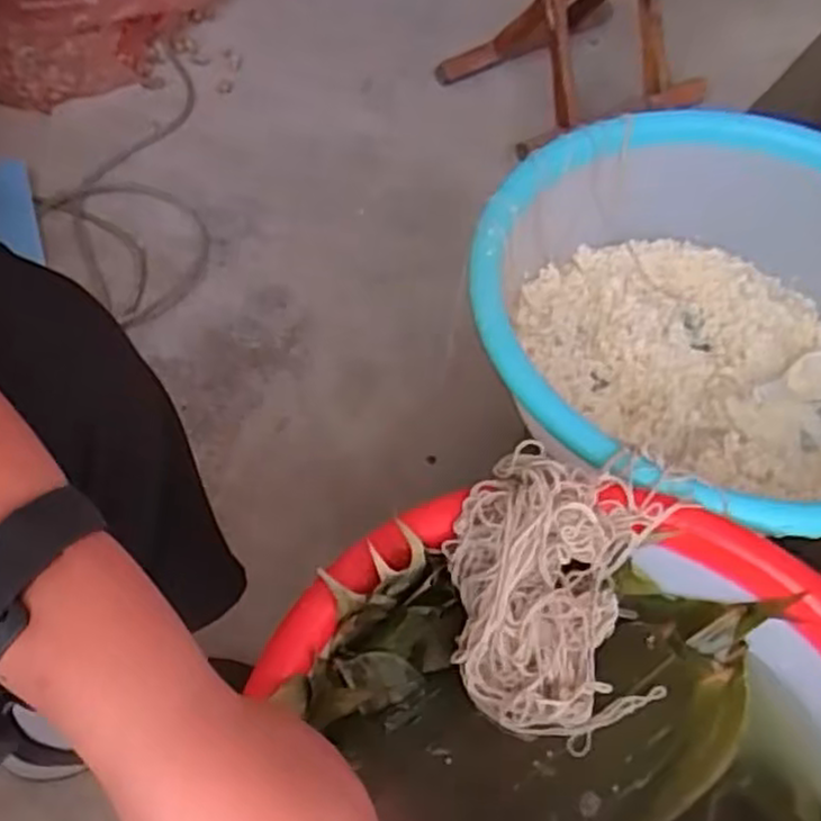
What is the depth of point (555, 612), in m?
0.41
